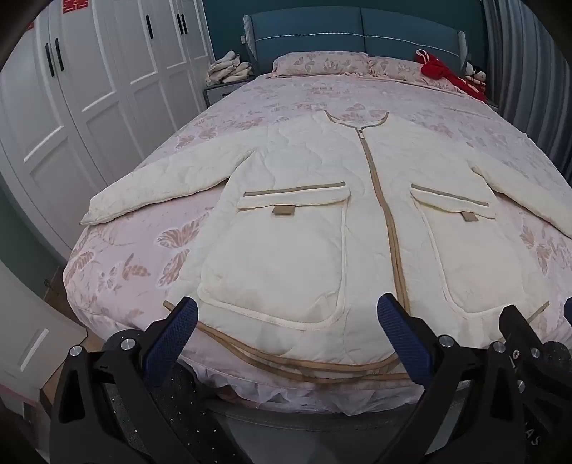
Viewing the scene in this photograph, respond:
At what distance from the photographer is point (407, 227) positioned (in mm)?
246

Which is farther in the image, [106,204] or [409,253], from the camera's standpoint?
[106,204]

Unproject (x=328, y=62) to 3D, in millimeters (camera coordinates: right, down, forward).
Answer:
(282, -1135, 1134)

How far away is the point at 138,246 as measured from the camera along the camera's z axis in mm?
306

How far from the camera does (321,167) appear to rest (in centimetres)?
36.4

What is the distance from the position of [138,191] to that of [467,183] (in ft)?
2.142

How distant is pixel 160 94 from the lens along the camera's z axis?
113.3cm

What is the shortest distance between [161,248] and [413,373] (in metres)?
0.341

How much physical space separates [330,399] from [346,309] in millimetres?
105

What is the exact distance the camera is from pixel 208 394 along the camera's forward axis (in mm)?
231

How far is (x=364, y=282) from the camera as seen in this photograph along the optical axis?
8.10 inches

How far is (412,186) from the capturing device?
11.89 inches

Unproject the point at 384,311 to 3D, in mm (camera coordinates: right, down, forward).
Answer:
(50, 40, 98)

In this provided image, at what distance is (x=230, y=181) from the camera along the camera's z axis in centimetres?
35.9

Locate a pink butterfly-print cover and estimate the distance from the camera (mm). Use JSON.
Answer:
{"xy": [142, 257], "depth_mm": 290}

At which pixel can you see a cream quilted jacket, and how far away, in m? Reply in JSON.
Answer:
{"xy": [304, 199], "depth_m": 0.297}

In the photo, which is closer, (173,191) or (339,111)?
(173,191)

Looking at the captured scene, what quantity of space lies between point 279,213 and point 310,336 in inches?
6.19

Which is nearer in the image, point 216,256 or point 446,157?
point 216,256

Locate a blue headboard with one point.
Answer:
(357, 29)
